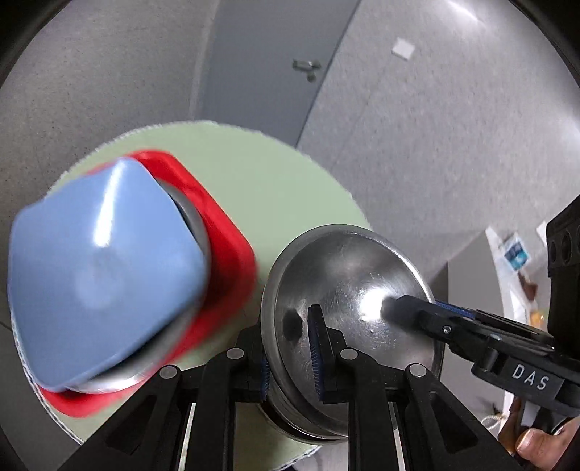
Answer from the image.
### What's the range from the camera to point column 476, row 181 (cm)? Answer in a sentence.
The distance between the lens and point column 476, row 181 is 75.7 centimeters.

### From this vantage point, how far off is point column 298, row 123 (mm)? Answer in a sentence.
From the viewpoint of this photo, point column 298, row 123 is 1078 millimeters away.

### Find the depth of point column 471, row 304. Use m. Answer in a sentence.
The depth of point column 471, row 304 is 0.968 meters.

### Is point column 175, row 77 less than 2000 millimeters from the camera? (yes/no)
yes

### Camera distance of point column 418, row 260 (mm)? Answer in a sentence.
The depth of point column 418, row 260 is 1212 millimeters.

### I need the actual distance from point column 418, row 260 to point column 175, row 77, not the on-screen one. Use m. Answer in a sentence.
Taking depth into account, point column 418, row 260 and point column 175, row 77 are 1.793 meters apart.

